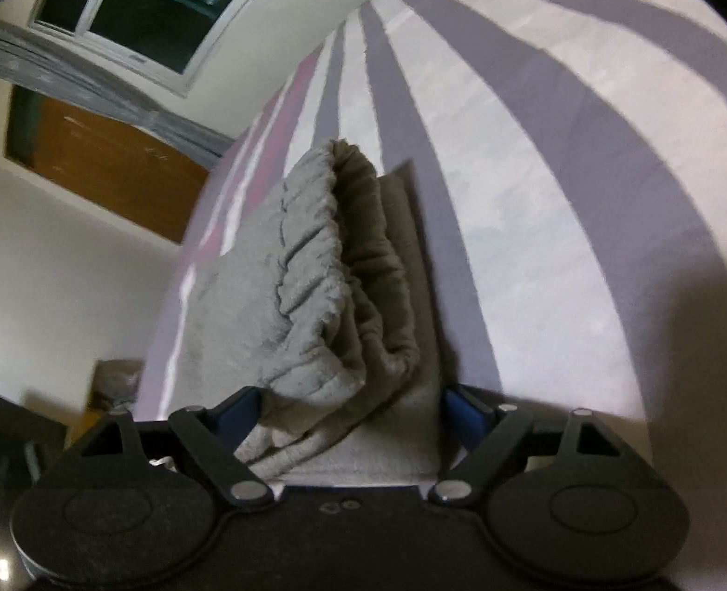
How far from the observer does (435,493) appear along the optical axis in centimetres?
5.4

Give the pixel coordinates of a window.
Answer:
[128, 36]

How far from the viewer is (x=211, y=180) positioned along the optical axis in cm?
119.7

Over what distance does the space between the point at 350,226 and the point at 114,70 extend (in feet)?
7.69

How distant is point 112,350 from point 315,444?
8.026 feet

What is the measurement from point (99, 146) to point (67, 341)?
1.35 metres

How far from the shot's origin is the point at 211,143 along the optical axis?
1.77m

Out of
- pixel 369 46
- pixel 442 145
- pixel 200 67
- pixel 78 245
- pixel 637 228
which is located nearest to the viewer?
pixel 637 228

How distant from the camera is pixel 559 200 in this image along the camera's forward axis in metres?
0.12

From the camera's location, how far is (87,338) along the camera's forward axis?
176.0cm

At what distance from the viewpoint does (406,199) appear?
202 mm

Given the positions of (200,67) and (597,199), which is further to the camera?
(200,67)

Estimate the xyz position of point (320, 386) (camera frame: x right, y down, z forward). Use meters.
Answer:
(-0.014, 0.030, 0.113)

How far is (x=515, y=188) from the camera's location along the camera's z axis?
14.5 centimetres

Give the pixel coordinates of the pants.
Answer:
(324, 292)

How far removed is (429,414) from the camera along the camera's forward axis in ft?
0.40

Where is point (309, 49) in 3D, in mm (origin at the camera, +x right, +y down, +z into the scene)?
(-278, -1329, 1495)

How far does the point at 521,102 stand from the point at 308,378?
0.590 feet

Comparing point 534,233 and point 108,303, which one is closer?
point 534,233

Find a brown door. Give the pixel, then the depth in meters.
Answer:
(114, 166), 1.868 meters
